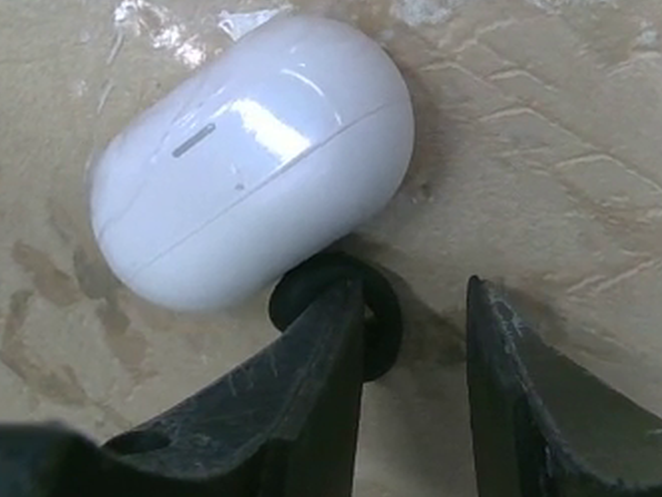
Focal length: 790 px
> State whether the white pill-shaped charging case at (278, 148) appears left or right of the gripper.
left
